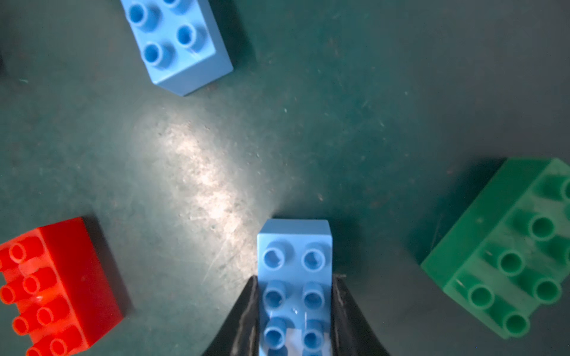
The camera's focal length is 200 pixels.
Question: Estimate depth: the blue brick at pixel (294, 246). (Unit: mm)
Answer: 85

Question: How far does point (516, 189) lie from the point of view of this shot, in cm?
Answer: 8.3

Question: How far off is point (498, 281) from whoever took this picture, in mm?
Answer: 81

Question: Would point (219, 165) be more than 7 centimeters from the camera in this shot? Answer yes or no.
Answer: yes

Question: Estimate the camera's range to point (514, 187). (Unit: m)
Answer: 0.084

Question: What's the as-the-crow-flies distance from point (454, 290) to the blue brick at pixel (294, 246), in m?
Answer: 0.069

